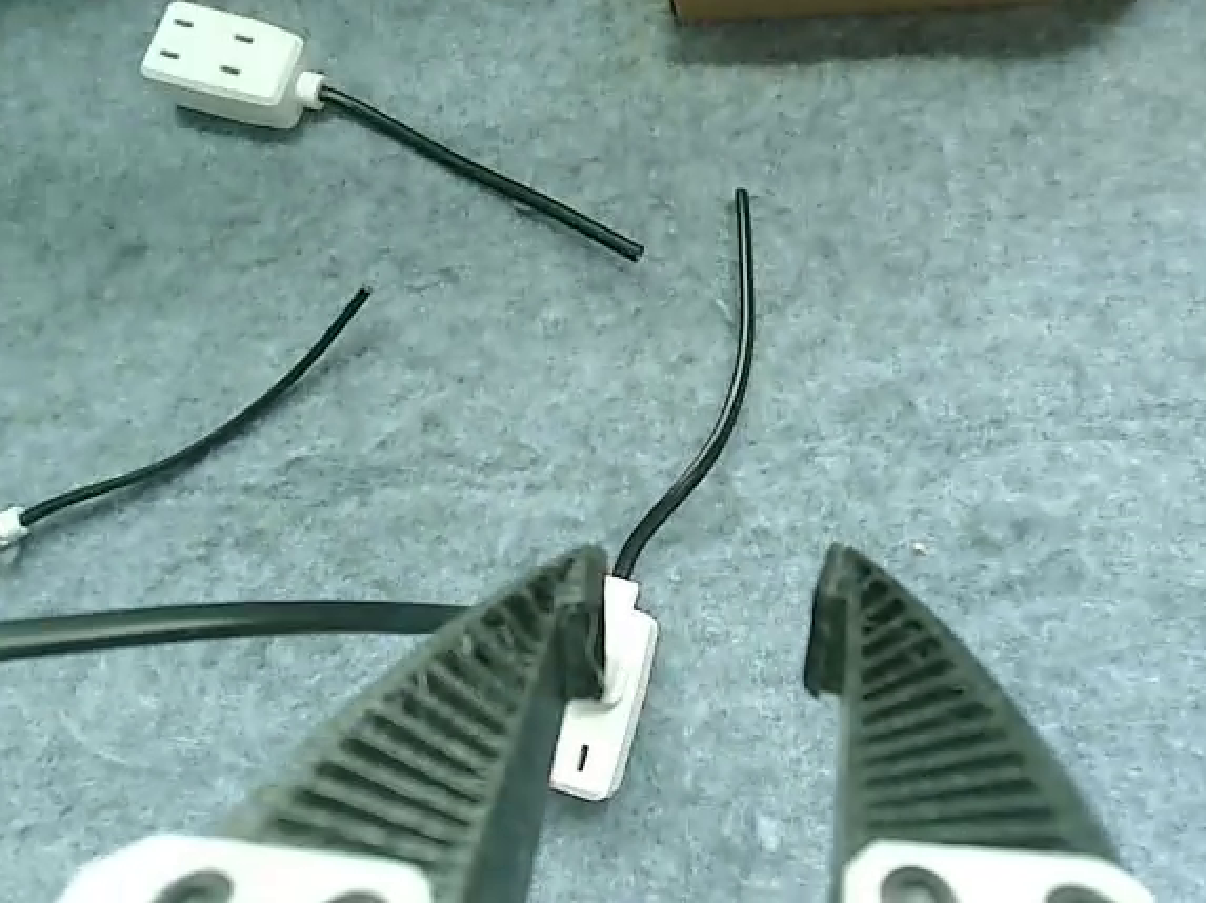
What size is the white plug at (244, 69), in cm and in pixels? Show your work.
True size ≈ 5.5 cm
Opposite edges: (151, 45), (318, 89)
Size in the image = √((318 − 151)² + (89 − 45)²) = 173 px
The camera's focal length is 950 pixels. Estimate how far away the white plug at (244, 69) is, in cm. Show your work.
Depth = focal length × true size ÷ size in the image = 950 × 5.5 ÷ 173 = 30.2 cm
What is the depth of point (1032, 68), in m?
0.300
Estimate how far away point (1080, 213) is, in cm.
28.6
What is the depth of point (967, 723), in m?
0.095
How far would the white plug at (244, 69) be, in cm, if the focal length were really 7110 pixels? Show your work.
Depth = focal length × true size ÷ size in the image = 7110 × 5.5 ÷ 173 = 226.0 cm
